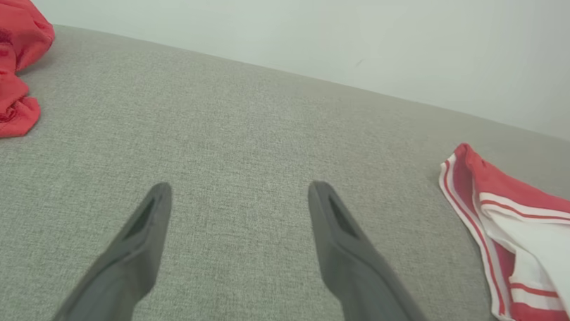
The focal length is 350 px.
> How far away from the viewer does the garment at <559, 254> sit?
26.0 cm
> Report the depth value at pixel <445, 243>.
26.9 cm
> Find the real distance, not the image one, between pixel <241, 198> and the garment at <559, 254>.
23.0 cm
